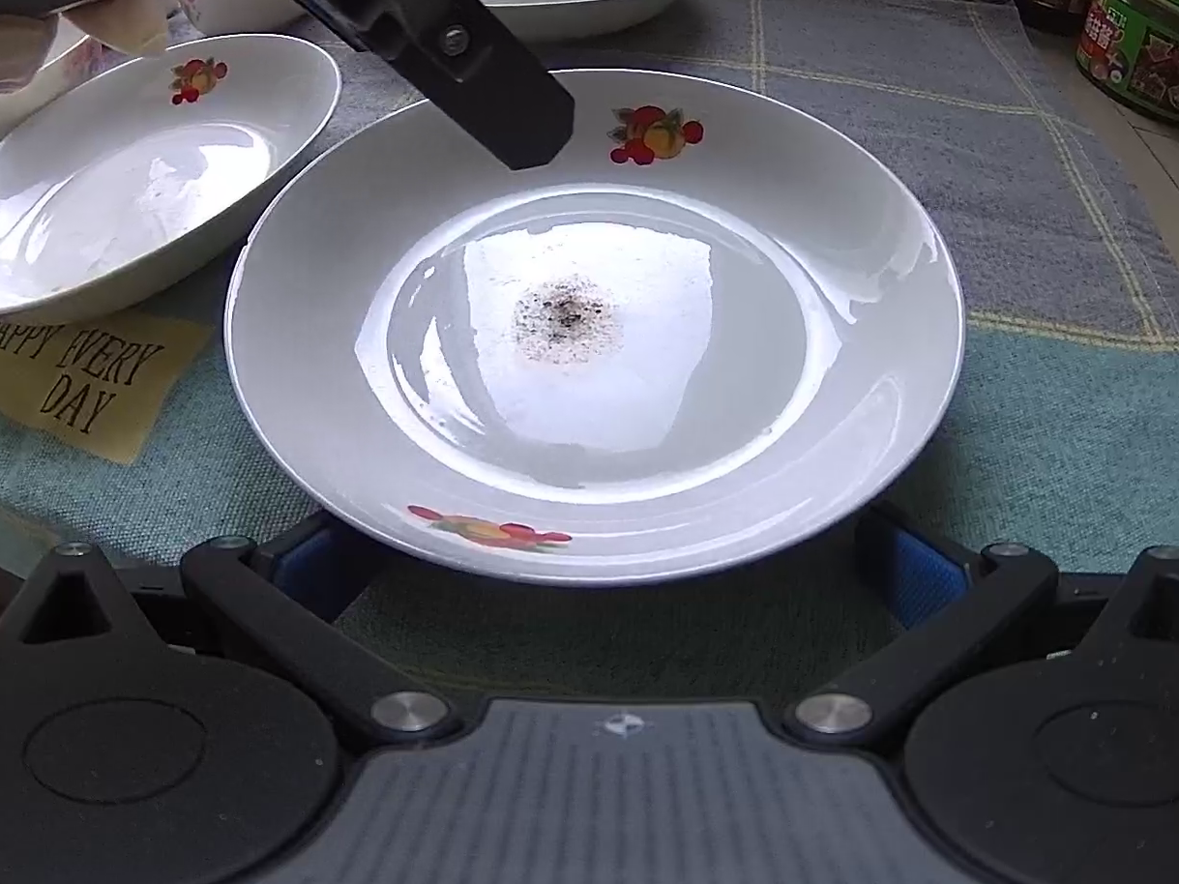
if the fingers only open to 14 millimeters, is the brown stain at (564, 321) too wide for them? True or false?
True.
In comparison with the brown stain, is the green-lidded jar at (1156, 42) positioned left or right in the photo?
right
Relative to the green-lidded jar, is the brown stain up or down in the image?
down
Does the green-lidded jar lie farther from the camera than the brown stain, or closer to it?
farther
